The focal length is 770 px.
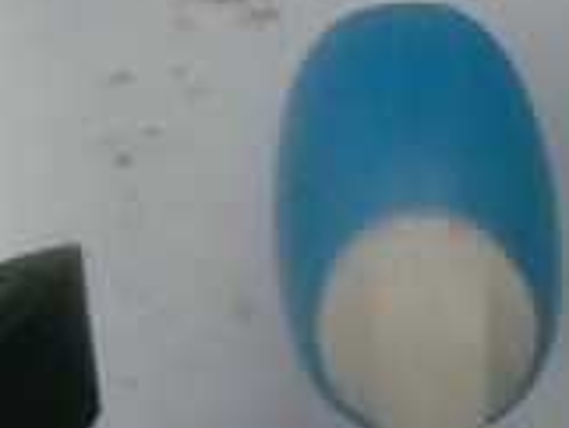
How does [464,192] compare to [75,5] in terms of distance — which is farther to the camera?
[75,5]

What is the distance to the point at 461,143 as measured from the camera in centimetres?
12.8

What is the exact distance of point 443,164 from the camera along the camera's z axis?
0.124m

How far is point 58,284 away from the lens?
0.299 feet

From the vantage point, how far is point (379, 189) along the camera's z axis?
4.86 inches

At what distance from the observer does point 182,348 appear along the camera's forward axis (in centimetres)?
32.4

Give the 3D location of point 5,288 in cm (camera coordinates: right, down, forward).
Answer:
(-3.0, 0.8, 8.6)

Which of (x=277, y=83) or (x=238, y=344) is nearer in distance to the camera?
(x=277, y=83)

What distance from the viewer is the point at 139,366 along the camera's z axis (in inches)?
12.95

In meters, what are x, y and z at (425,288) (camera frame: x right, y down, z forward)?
(0.020, 0.011, 0.108)

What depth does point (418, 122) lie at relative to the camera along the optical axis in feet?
0.426

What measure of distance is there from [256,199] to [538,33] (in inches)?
4.92

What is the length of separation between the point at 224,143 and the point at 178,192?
27 millimetres

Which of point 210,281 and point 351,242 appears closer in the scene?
point 351,242

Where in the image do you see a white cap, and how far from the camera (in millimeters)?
[425, 344], 106 millimeters

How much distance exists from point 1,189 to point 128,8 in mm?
90

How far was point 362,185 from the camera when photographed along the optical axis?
0.411 feet

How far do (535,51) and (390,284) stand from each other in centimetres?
20.1
